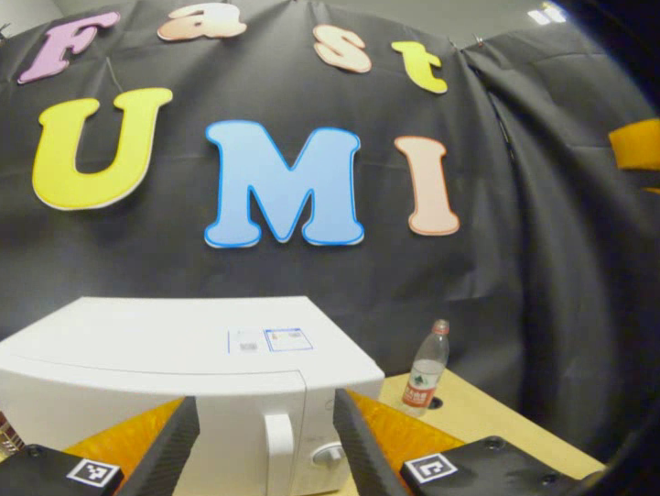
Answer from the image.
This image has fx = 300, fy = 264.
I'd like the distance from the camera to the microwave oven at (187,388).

~186 millimeters.

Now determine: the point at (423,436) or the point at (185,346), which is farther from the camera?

The point at (185,346).

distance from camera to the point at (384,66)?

~769 millimeters.

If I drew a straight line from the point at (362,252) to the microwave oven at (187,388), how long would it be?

~555 millimeters.

